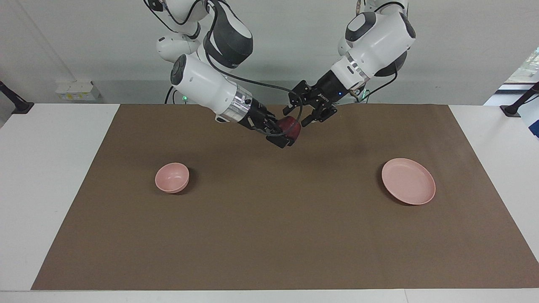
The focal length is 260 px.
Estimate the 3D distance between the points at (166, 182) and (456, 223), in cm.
105.4
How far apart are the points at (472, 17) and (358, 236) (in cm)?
159.4
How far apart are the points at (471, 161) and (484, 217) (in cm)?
24.7
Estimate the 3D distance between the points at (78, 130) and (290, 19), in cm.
126.6
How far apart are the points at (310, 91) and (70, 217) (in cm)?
91.4
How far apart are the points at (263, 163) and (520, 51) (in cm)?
199.6
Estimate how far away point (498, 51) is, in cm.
176.0
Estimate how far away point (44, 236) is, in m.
0.86
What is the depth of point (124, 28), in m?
1.58
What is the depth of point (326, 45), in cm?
168.8
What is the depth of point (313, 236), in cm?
87.2
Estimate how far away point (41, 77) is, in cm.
184.7
